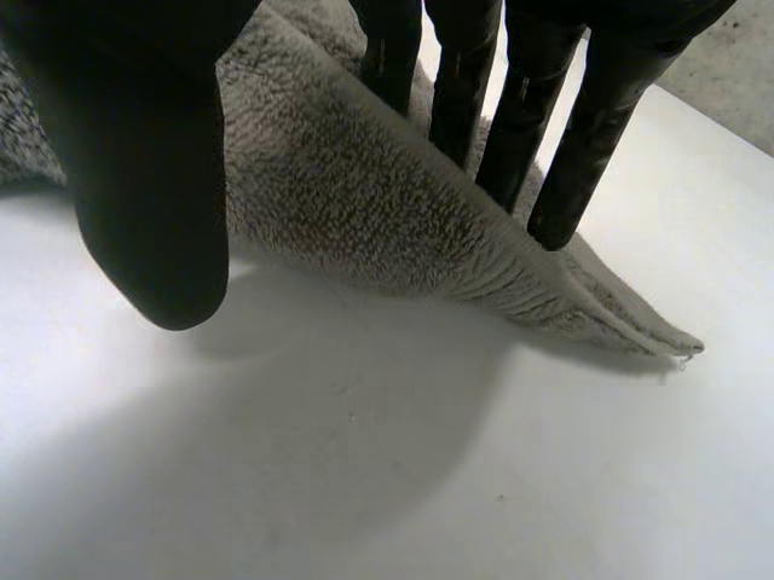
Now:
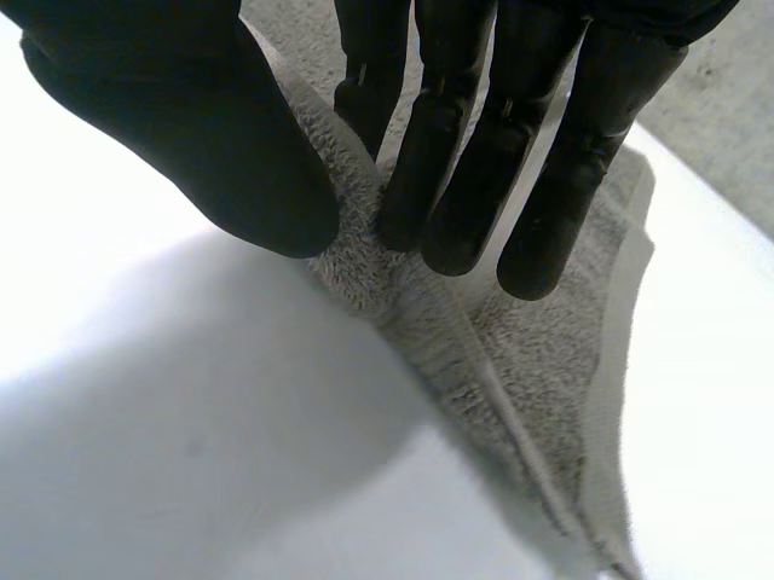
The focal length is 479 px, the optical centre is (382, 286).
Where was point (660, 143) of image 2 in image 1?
[691, 107]
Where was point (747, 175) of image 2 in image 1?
out of view
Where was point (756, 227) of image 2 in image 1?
out of view
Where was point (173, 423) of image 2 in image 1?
[241, 475]
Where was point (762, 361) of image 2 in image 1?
out of view
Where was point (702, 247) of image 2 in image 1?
[754, 211]
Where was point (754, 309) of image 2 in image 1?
out of view
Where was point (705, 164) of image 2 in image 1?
[744, 122]
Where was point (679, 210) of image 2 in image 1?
[723, 176]
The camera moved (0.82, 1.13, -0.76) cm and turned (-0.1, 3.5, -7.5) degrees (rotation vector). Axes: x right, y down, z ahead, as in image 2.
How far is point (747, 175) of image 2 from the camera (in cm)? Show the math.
Match in image 1: out of view, so can't triangulate
Depth by eye ≈ 50.5 cm
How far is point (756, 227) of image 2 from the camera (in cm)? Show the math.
Match in image 1: out of view, so can't triangulate
Depth by eye ≈ 50.4 cm
